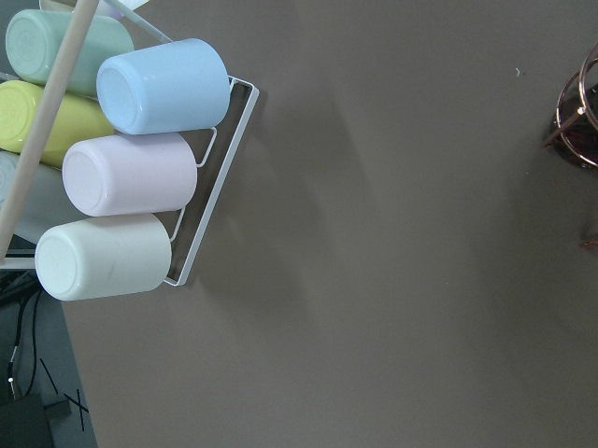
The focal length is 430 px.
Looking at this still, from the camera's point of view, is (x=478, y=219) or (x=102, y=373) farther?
(x=102, y=373)

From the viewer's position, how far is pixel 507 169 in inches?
14.92

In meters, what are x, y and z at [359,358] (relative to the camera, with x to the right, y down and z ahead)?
(0.056, 0.124, 0.408)

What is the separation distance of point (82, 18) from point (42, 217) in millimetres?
167

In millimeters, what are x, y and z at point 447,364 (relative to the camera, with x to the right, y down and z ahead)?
(131, 122, 384)

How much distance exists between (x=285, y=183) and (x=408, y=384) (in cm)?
22.4

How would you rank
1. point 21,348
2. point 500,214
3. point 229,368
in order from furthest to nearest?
point 21,348
point 229,368
point 500,214

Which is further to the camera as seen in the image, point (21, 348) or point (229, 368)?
point (21, 348)

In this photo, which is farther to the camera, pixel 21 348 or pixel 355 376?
pixel 21 348

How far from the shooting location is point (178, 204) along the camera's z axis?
0.378 m

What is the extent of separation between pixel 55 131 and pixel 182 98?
0.390ft

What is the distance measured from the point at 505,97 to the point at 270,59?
0.763 feet

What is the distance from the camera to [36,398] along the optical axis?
51.75 inches

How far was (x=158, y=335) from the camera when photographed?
1.560 feet

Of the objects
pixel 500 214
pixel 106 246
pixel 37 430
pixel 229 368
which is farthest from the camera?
pixel 37 430

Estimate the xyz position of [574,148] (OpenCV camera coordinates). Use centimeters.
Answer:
(20.1, -5.7, 31.7)

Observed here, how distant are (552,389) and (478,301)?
9.0 cm

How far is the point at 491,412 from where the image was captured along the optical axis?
371 millimetres

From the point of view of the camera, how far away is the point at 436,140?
0.398m

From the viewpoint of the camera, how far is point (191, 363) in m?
0.462

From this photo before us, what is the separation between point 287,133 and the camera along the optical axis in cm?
44.4

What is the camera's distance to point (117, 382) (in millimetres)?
488

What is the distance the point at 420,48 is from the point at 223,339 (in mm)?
347
